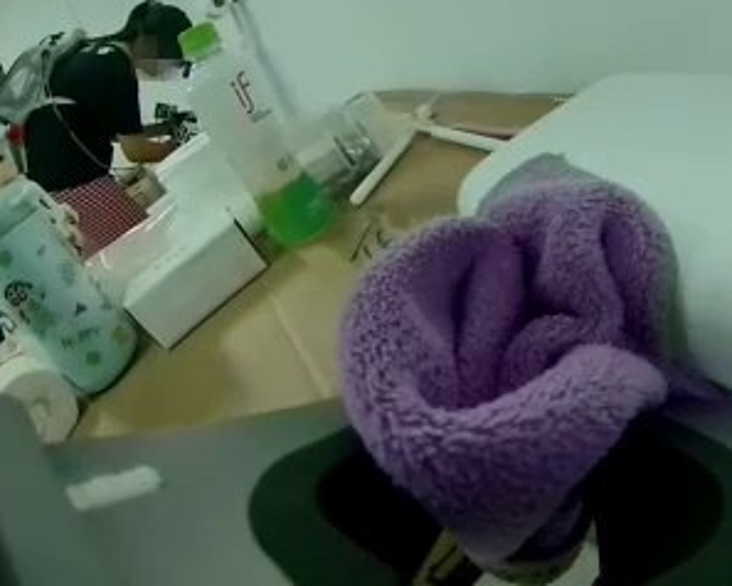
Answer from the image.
Give me the range from the camera to the spot at (x=321, y=291). Give it in inches.
10.5 inches

is the spot at (x=264, y=222) more distant from the lens than the spot at (x=425, y=313)
Yes or no?
yes

What's the distance from my viewpoint to the spot at (x=279, y=235), in inches?
13.2 inches

Can you tell if the spot at (x=385, y=55) is closer to the camera than the spot at (x=329, y=185)? Yes or no?
no

Is it more than 6.6 inches from the camera to the spot at (x=260, y=427)? Yes or no?
no

What distance is there between the spot at (x=279, y=235) and the spot at (x=260, y=427), in inches?
10.6 inches

